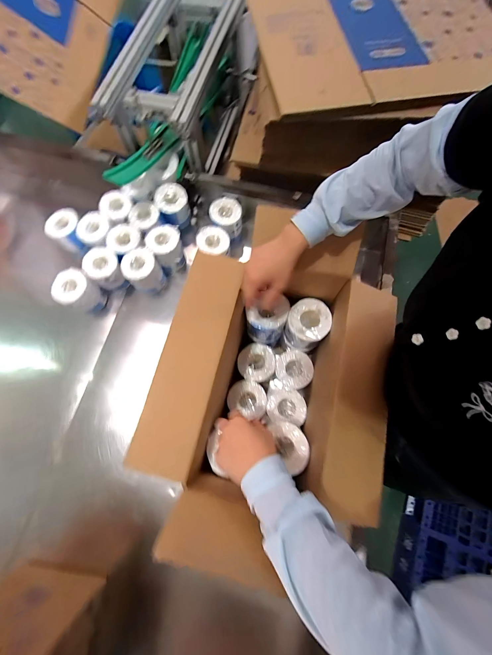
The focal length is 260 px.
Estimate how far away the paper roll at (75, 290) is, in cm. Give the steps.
Edge pixels: (52, 282), (107, 299)
Real size ≈ 16.6 cm
Size in the image = √((107 − 52)² + (299 − 282)²) = 58 px
Distance = focal length × real size / size in the image = 260 × 16.6 / 58 = 74.4 cm
